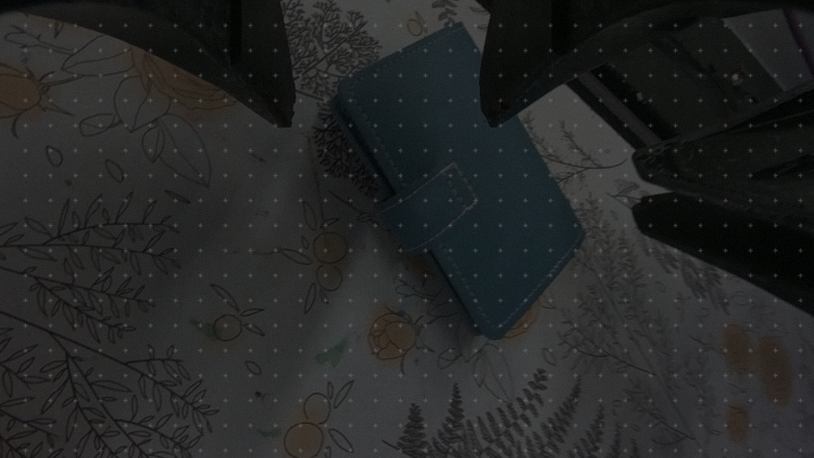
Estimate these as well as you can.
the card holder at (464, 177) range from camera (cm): 18.4
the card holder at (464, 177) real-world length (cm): 10.9
